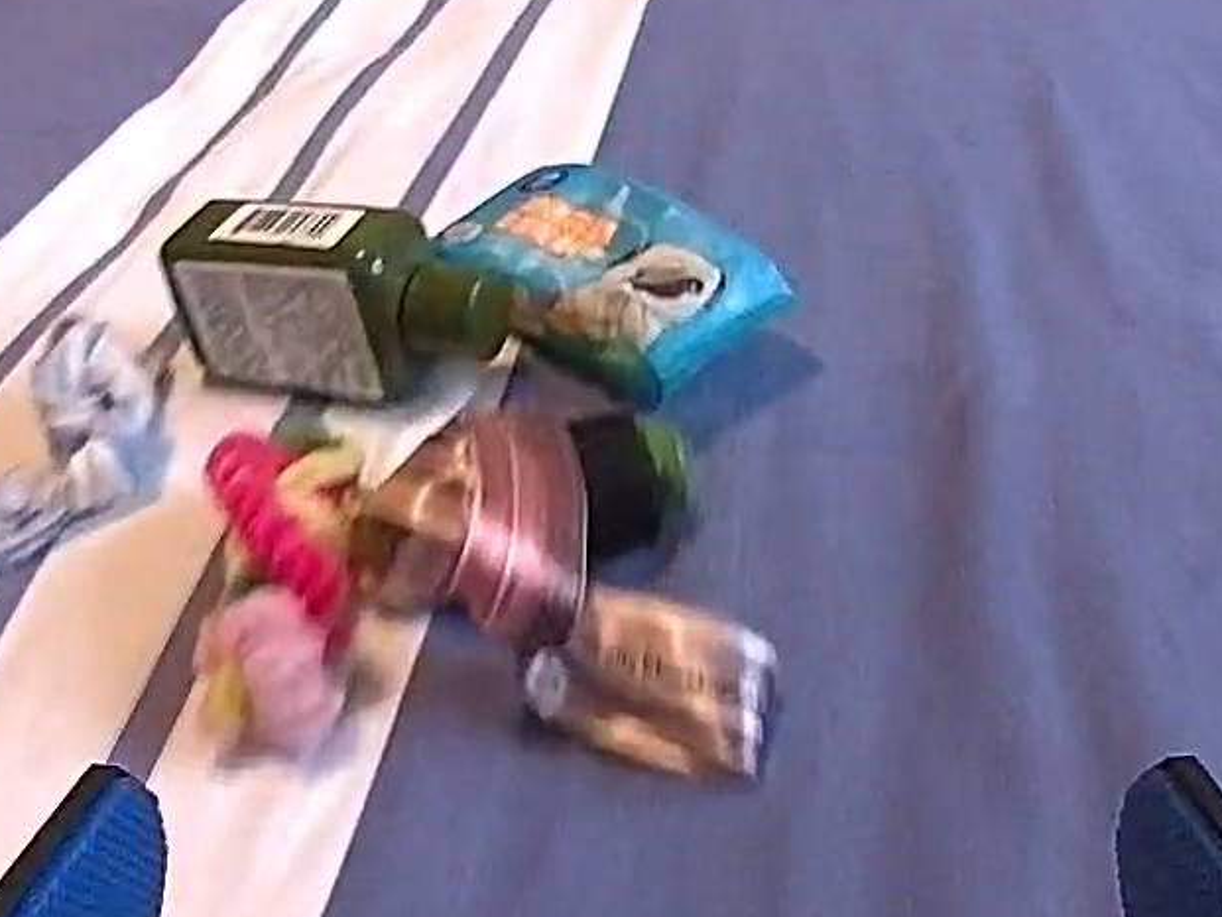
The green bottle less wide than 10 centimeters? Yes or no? yes
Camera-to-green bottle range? approx. 25.4 centimeters
